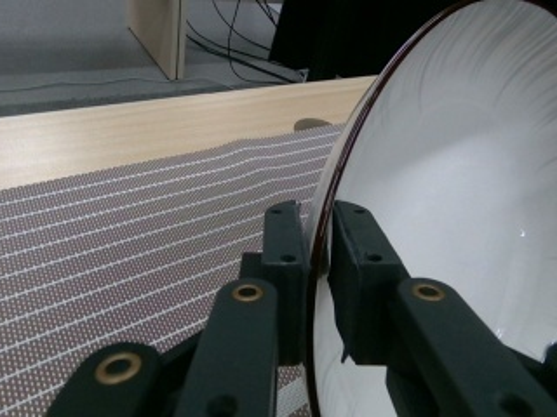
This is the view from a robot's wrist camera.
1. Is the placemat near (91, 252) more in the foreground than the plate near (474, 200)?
No.
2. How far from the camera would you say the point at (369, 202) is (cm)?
~13.5 cm.
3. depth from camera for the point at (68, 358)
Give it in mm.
~167 mm.
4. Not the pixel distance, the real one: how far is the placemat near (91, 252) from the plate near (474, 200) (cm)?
~19.7 cm.
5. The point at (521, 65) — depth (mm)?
~148 mm.
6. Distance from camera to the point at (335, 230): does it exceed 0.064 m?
Yes.
